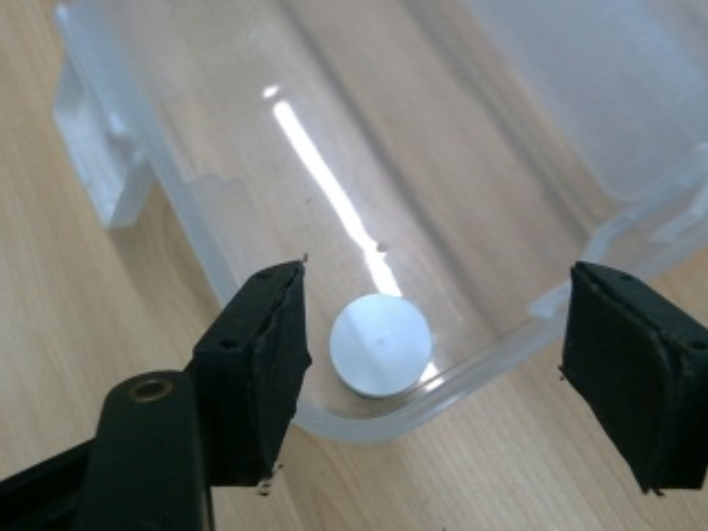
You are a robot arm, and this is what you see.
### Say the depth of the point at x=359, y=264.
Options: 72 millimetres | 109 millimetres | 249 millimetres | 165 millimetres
249 millimetres

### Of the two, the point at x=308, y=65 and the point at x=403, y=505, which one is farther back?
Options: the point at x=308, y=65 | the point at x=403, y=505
the point at x=308, y=65

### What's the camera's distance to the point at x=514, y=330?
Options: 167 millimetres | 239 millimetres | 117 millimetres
239 millimetres

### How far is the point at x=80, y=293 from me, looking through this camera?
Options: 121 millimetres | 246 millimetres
246 millimetres

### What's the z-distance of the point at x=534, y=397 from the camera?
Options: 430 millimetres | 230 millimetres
230 millimetres

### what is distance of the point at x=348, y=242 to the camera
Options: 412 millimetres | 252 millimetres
252 millimetres

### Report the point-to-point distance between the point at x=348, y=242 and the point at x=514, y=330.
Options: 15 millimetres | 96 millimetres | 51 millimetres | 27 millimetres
96 millimetres

